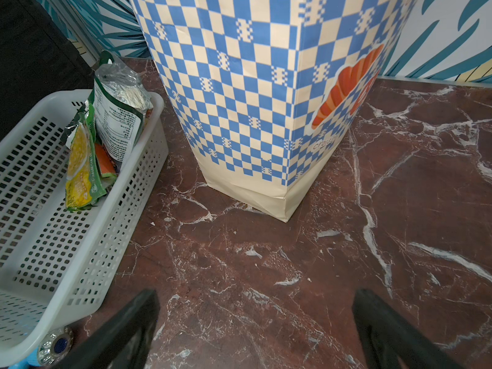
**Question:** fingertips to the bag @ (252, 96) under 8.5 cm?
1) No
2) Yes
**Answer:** 1

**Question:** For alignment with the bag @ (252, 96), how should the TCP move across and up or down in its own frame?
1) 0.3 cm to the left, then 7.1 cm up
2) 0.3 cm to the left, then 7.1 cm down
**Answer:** 1

